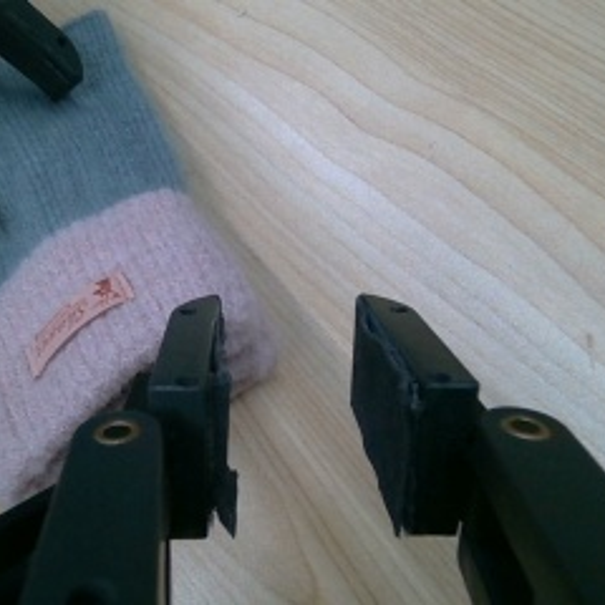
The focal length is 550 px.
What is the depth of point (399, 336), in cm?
8.5
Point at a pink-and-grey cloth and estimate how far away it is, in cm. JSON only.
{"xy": [54, 291], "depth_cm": 14.6}
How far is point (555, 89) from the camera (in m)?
0.18
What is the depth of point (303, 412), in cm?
15.5
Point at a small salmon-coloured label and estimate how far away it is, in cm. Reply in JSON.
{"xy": [109, 293], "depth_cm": 14.1}
